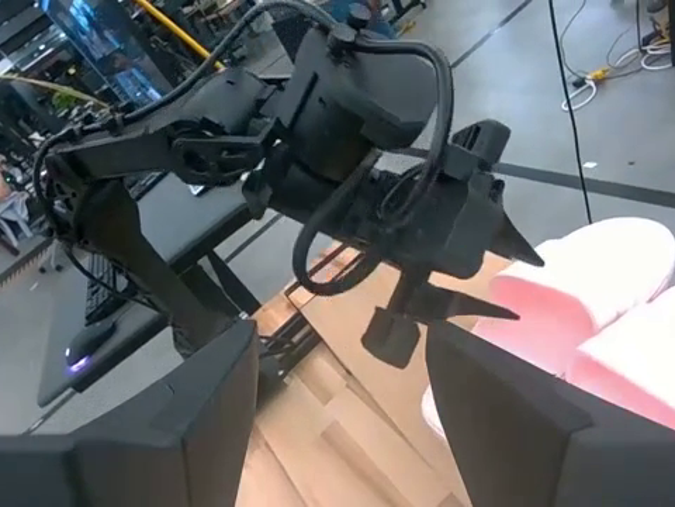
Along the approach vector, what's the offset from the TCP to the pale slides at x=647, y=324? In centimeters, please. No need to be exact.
17 centimeters
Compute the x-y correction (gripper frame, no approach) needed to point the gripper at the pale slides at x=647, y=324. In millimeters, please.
216 millimeters to the right, then 92 millimeters down
